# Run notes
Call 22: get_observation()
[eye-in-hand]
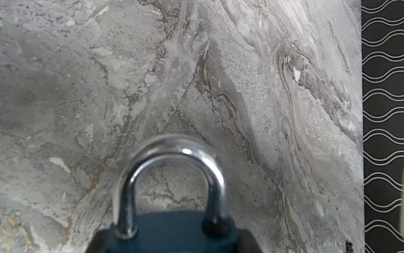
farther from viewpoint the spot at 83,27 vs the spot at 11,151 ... the spot at 83,27
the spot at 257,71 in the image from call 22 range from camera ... 337 mm
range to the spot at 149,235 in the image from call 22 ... 88 mm
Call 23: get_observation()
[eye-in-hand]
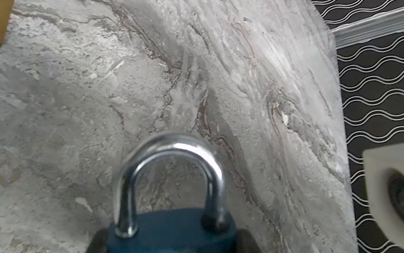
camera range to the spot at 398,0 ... 686 mm
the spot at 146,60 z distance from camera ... 245 mm
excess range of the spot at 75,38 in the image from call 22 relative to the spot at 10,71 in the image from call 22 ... 26 mm
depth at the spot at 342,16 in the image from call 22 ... 573 mm
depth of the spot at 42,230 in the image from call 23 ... 170 mm
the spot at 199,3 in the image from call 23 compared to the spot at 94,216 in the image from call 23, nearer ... the spot at 94,216 in the image from call 23
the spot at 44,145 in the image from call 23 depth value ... 173 mm
